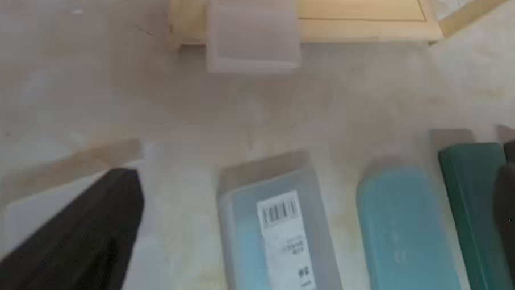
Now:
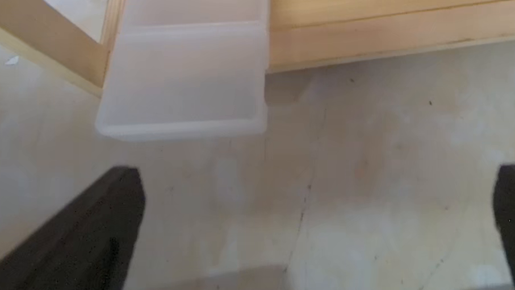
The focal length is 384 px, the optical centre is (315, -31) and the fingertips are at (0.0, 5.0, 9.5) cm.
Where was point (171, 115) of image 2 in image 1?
[254, 57]
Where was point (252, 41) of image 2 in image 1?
[290, 24]
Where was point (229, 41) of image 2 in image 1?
[277, 21]
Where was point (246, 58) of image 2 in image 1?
[288, 32]
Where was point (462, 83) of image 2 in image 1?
[366, 61]
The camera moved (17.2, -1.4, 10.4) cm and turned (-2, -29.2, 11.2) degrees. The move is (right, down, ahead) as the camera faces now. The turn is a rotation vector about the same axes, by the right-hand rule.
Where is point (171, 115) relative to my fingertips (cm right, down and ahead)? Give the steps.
In image 1: (254, 57)
Lens distortion: small
With the camera's turn undone = (254, 57) rotated by (2, 29.2, -11.2) degrees = (473, 38)
Shift in x = 473 - 171 = 302 px
Pixels from centre = 473 - 315 = 158 px
Depth = (focal length * move right - pixels from centre * move ahead) / shift = (384 * 17.2 - 158 * 10.4) / 302 = (6604.8 - 1643.2) / 302 = 4961.6 / 302 = 16.4 cm
Right of the camera ~ -6.2 cm
Down from the camera ~ 5.9 cm
From the fingertips = (right, down, depth) - fingertips = (-6.2, 5.9, 16.4) - (0.0, 5.0, 9.5) = (-6.2, 0.9, 6.9) cm
Would closing now pinch that exact spot? no
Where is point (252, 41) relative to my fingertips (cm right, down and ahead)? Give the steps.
In image 1: (290, 24)
Lens distortion: small
With the camera's turn undone = (290, 24) rotated by (2, 29.2, -11.2) degrees = (508, -1)
Shift in x = 508 - 252 = 256 px
Pixels from centre = 508 - 315 = 193 px
Depth = (focal length * move right - pixels from centre * move ahead) / shift = (384 * 17.2 - 193 * 10.4) / 256 = (6604.8 - 2007.2) / 256 = 4597.6 / 256 = 18.0 cm
Right of the camera ~ -2.9 cm
Down from the camera ~ 3.2 cm
From the fingertips = (right, down, depth) - fingertips = (-2.9, 3.2, 18.0) - (0.0, 5.0, 9.5) = (-2.9, -1.8, 8.5) cm
Would closing now pinch that exact spot? no
